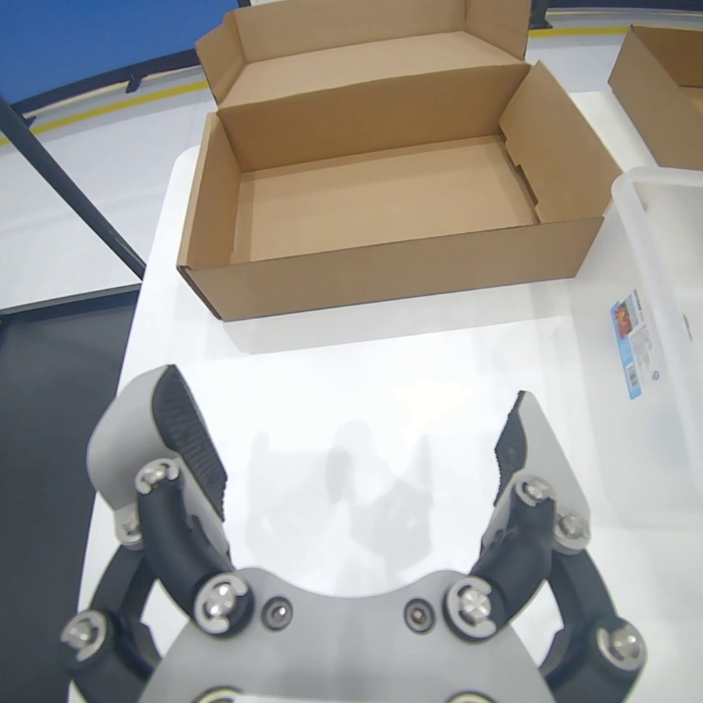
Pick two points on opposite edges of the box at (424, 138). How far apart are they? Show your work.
Actual size ≈ 31.1 cm
Opposite edges: (197, 168), (583, 118)
Size in pixels = √((583 - 197)² + (168 - 118)²) = 389 px
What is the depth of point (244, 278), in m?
0.241
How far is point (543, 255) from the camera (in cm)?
24.2
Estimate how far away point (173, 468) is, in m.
0.085
